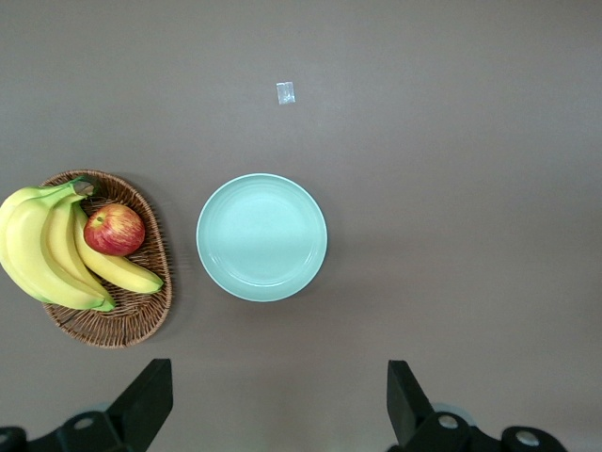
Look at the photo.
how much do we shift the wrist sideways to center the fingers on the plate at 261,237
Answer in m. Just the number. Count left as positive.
0.056

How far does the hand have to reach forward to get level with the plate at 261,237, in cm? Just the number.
41.1

